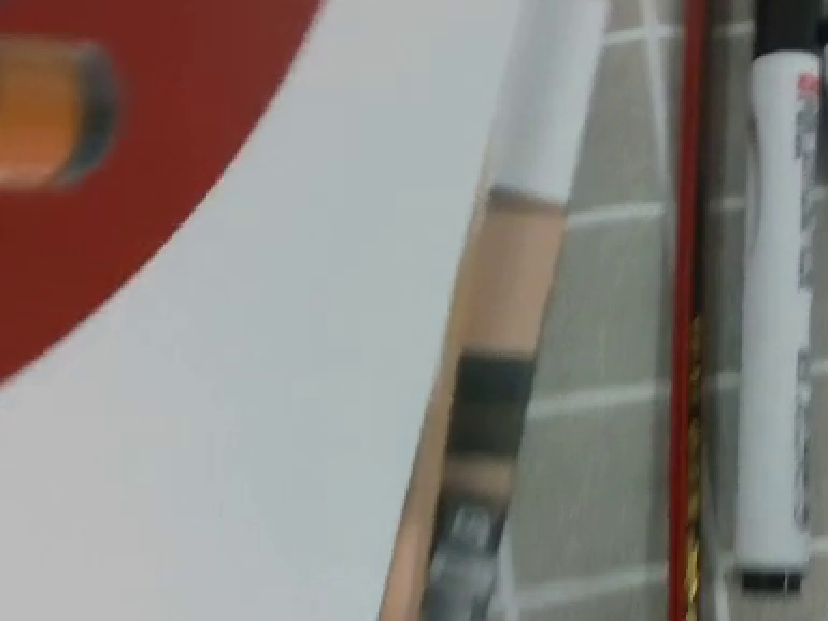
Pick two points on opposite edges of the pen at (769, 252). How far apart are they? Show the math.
Physical size ≈ 1.3 cm
Edge pixels: (747, 252), (809, 254)
Apparent size = √((809 - 747)² + (254 - 252)²) = 62 px
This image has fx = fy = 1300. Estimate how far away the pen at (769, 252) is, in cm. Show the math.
Depth = focal length × physical size / apparent size = 1300 × 1.3 / 62 = 27.3 cm
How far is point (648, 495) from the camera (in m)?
0.284
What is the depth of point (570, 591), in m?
0.279
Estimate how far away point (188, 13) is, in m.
0.265
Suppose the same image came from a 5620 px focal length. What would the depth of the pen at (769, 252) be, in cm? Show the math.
Depth = focal length × physical size / apparent size = 5620 × 1.3 / 62 = 117.8 cm
